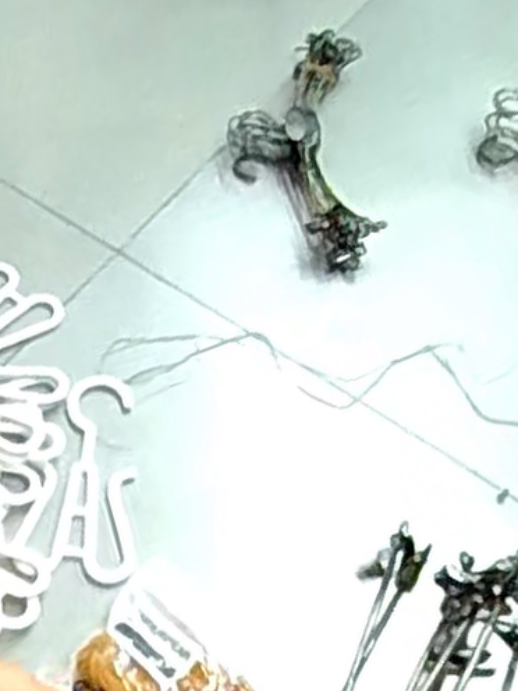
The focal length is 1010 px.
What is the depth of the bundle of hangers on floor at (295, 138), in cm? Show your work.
Edge pixels: (310, 33), (343, 276)
Actual size ≈ 25.8 cm
Apparent size = √((343 - 310)² + (276 - 33)²) = 245 px
Depth = focal length × actual size / apparent size = 1010 × 25.8 / 245 = 106.4 cm
